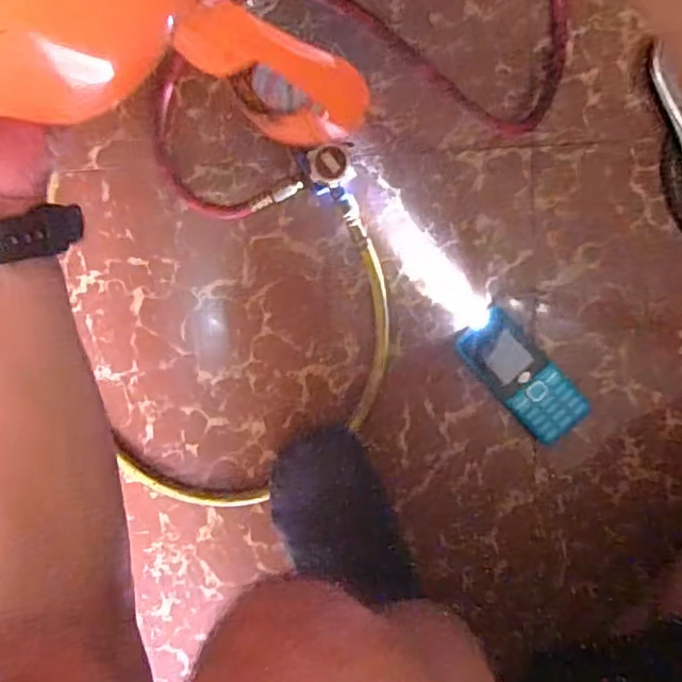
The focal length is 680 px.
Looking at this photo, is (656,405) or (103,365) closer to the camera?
(103,365)

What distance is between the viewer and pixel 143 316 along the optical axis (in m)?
0.577

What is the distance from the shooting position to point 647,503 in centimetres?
64.9

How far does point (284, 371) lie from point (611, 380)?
0.965 ft

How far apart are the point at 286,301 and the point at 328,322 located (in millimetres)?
41

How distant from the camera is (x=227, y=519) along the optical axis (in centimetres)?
61.2

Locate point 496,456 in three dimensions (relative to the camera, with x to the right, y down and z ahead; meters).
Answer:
(0.141, 0.107, 0.634)

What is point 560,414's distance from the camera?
61.8 centimetres

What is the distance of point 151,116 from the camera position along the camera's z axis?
55.0cm

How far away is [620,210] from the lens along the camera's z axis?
0.601 metres

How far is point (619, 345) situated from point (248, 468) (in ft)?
1.147

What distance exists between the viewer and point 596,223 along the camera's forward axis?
1.990ft

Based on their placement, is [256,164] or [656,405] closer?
[256,164]

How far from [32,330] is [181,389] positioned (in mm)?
268

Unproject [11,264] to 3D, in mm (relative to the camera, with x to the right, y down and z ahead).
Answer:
(-161, -37, 317)

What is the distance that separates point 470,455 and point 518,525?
0.081m

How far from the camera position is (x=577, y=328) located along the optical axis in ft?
2.047

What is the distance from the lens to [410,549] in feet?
2.061

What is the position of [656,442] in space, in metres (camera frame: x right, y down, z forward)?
(0.285, 0.092, 0.642)

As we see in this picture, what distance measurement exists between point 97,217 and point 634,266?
46.6 centimetres
